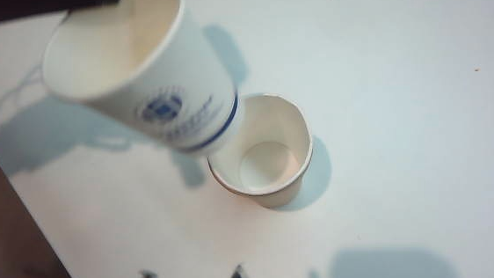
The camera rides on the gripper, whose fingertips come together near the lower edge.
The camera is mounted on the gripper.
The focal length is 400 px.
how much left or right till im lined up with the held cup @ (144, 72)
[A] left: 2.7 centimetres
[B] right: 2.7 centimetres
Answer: A
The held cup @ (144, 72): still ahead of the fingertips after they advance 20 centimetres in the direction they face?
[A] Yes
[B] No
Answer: B
